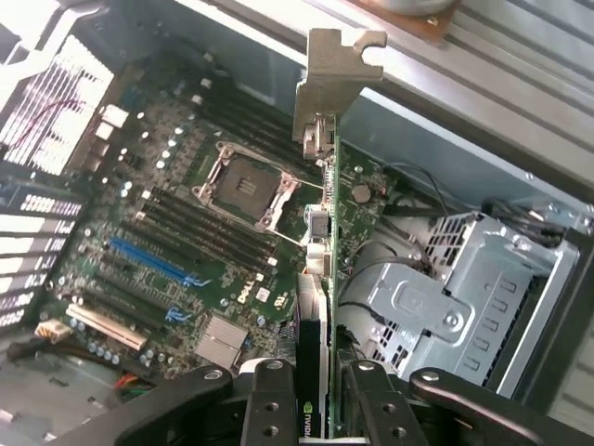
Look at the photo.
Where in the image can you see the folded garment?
Not in view
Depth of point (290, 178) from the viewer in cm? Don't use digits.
Thirty-nine centimetres
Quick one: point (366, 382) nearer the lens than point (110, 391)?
Yes
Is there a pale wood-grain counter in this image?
No
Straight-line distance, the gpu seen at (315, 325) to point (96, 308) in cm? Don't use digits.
Thirty-four centimetres
